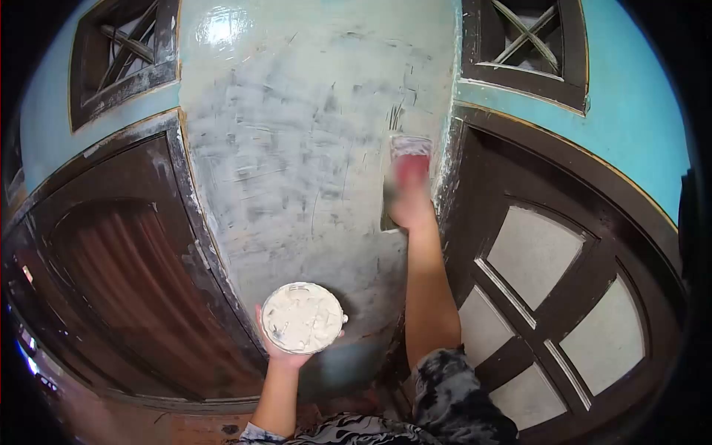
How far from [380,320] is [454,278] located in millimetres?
364

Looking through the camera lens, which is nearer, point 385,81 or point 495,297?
point 385,81

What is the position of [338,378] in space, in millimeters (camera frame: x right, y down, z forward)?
(-60, 1004, 1259)

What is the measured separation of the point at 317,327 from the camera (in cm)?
39.0

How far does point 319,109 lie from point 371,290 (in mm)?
580

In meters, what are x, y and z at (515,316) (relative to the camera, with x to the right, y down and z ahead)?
(0.456, 0.244, 0.457)

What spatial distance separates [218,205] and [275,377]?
14.23 inches

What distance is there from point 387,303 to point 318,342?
525mm

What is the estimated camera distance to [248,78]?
0.303 meters

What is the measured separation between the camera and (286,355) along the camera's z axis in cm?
36.0

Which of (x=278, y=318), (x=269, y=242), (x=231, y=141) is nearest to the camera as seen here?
(x=231, y=141)

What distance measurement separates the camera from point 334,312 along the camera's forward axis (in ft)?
1.363

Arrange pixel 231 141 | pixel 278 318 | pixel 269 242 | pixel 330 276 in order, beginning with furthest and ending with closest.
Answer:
pixel 330 276 → pixel 269 242 → pixel 278 318 → pixel 231 141

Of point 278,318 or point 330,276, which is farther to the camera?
point 330,276

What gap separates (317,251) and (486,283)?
0.502 m

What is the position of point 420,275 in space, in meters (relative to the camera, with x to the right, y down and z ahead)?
(0.133, 0.088, 0.393)

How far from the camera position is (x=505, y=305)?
49.5cm

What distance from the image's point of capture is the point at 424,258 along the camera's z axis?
40.0cm

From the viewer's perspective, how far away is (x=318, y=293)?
1.462 feet

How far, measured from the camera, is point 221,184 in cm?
39.5

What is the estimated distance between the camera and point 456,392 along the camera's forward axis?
22.8cm

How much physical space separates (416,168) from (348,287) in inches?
16.08
